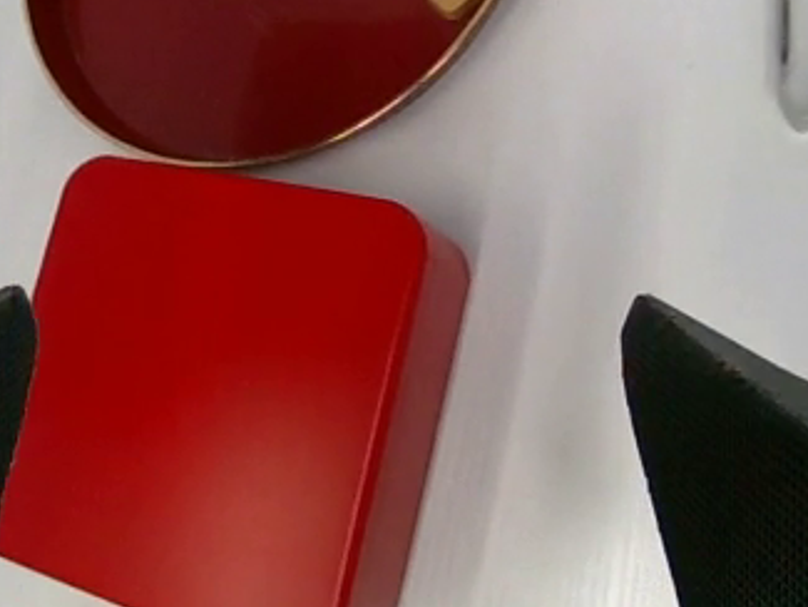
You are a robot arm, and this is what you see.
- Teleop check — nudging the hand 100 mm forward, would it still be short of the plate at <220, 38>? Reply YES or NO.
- YES
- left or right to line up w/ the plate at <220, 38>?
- left
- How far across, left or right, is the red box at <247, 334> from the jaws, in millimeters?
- 36 mm to the left
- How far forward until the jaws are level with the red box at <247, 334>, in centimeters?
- 13.0 cm
